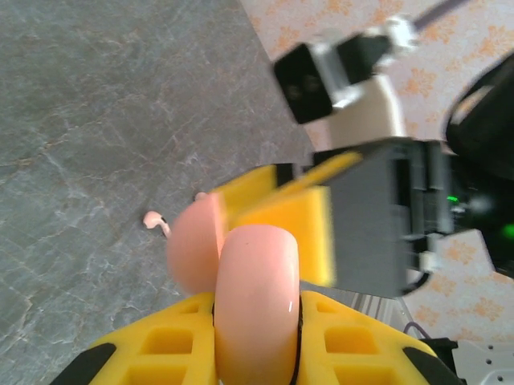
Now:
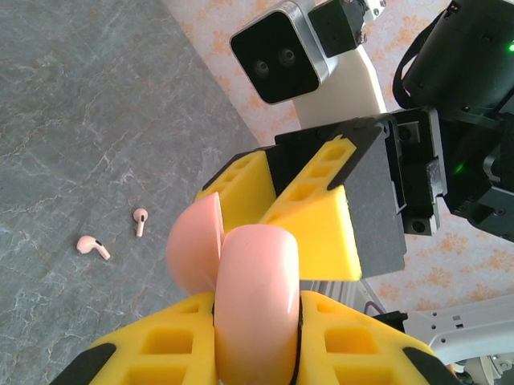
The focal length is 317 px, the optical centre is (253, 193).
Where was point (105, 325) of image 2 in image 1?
[162, 302]
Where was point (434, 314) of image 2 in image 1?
[490, 348]
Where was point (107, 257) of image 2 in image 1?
[168, 236]
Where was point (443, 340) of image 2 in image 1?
[500, 378]
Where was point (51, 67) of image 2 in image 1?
[134, 44]
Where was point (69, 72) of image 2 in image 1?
[149, 51]
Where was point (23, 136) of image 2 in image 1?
[106, 107]
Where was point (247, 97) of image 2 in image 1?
hidden
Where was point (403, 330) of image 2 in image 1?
[453, 359]
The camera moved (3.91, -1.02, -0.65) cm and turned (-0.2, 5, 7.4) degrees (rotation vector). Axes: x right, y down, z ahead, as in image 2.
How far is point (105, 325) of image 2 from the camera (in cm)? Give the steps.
In image 1: (162, 302)
Lens distortion: small
Without the rotation = (162, 302) rotated by (0.2, -5, -7.4) degrees = (147, 317)
Parallax in x = 147 − 105 = 42 px
Pixels from centre = 147 − 253 = -106 px
Depth = (focal length × move right − pixels from centre × move ahead) / parallax = (317 × 3.91 − (-106) × (-0.65)) / 42 = (1239.47 − 68.9) / 42 = 1170.57 / 42 = 27.9 cm
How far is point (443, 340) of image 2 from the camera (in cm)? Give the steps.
In image 1: (500, 378)
Lens distortion: small
Without the rotation = (500, 378) rotated by (0.2, -5, -7.4) degrees = (478, 335)
Parallax in x = 478 − 443 = 35 px
Pixels from centre = 478 − 253 = 225 px
Depth = (focal length × move right − pixels from centre × move ahead) / parallax = (317 × 3.91 − 225 × (-0.65)) / 35 = (1239.47 − (-146.25)) / 35 = 1385.72 / 35 = 39.6 cm
